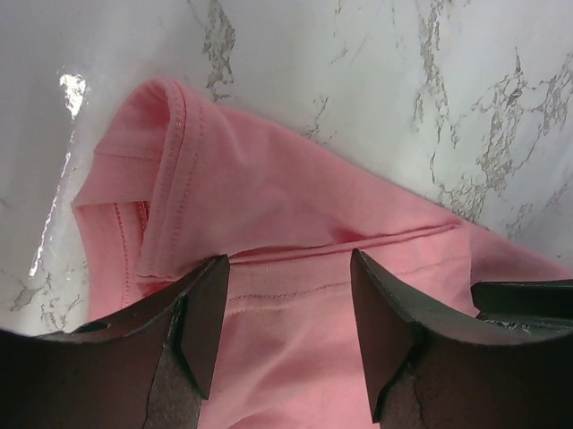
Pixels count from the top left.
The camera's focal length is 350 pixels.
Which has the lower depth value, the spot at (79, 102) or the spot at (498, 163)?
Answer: spot at (79, 102)
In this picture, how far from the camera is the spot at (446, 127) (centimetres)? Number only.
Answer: 17.6
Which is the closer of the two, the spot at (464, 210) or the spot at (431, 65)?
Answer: spot at (431, 65)
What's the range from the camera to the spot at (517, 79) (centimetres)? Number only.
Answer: 18.1
